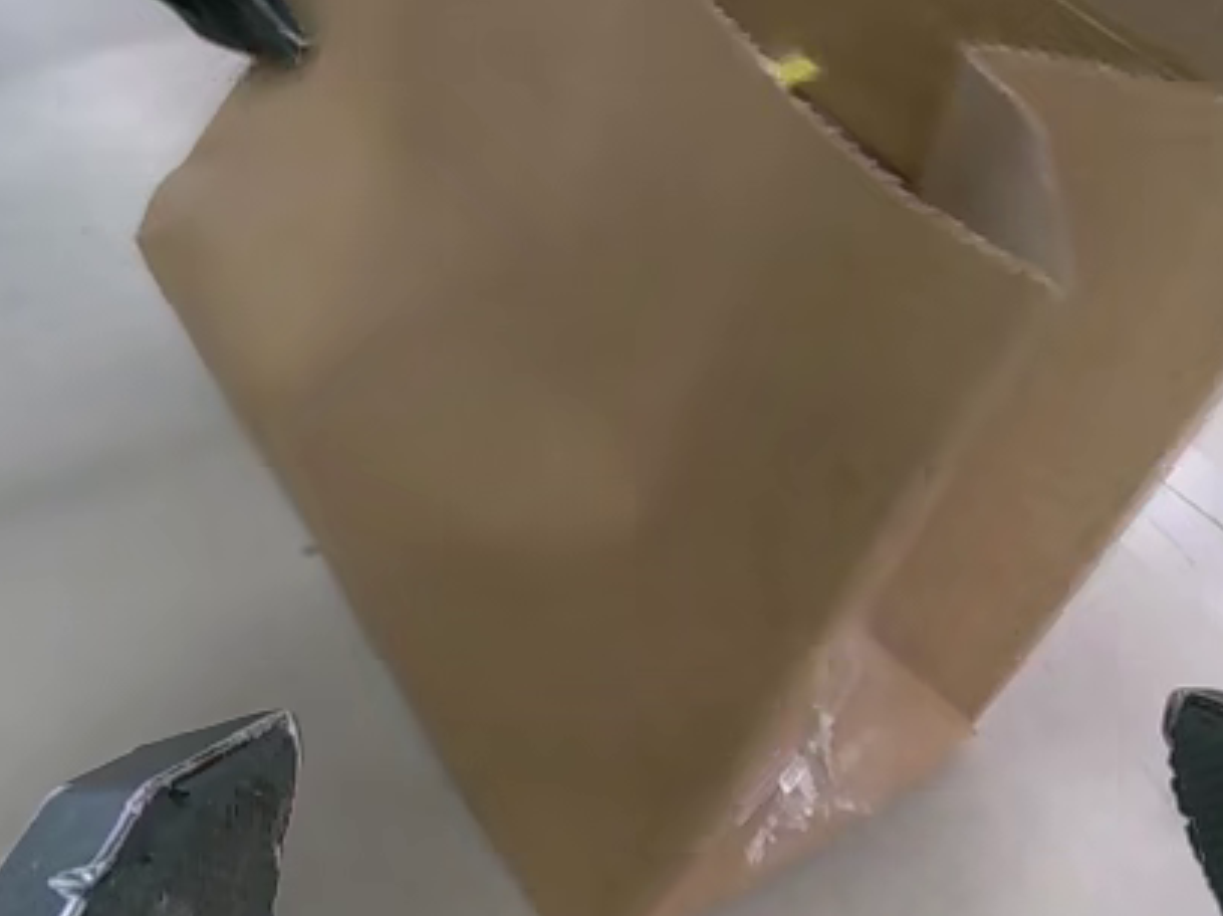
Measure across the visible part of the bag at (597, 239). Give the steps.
Physical size ≈ 18.2 cm
Endpoints: (304, 24), (1073, 590)
Size in pixels = √((1073 - 304)² + (590 - 24)²) = 955 px
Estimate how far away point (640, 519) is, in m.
0.17
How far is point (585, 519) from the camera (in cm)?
17.5
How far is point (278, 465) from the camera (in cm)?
25.4
